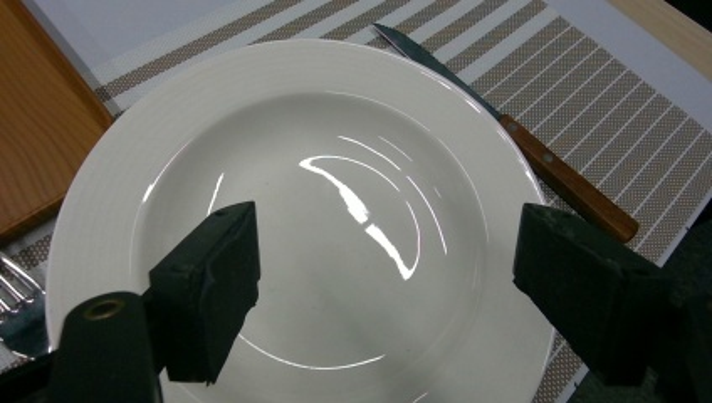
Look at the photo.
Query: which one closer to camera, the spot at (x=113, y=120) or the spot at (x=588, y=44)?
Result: That would be the spot at (x=113, y=120).
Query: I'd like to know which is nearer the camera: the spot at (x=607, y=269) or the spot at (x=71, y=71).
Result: The spot at (x=607, y=269), it seems.
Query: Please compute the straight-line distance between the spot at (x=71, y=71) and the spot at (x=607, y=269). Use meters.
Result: That's roughly 0.253m.
